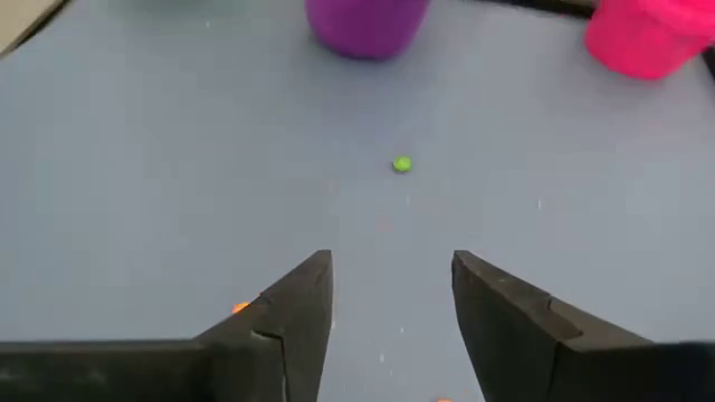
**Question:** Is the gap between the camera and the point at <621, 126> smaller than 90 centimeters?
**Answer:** yes

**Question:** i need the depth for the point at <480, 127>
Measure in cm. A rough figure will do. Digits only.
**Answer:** 34

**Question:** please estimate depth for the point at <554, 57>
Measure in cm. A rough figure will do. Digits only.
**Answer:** 42

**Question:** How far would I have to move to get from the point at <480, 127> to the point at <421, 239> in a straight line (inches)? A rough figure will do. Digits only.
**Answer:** 5

